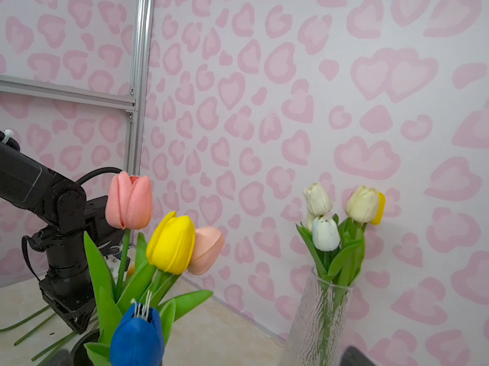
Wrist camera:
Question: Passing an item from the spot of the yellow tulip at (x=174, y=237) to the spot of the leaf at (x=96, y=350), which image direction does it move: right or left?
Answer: left

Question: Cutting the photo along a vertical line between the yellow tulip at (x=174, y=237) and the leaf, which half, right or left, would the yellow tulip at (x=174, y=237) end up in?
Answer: right

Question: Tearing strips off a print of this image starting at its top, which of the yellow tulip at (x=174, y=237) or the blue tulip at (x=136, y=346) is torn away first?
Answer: the yellow tulip

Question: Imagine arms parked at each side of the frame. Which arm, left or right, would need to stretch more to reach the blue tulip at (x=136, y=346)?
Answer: right

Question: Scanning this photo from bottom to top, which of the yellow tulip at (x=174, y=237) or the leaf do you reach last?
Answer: the yellow tulip

